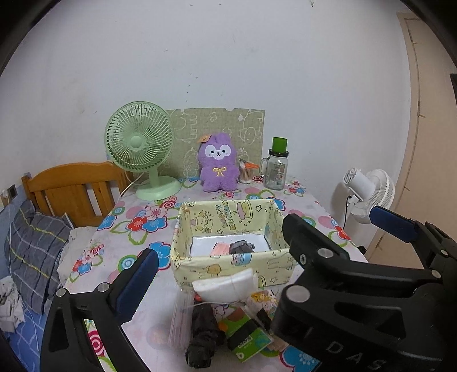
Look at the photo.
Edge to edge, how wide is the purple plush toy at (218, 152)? 121 mm
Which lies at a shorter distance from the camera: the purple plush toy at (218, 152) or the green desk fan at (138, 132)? the green desk fan
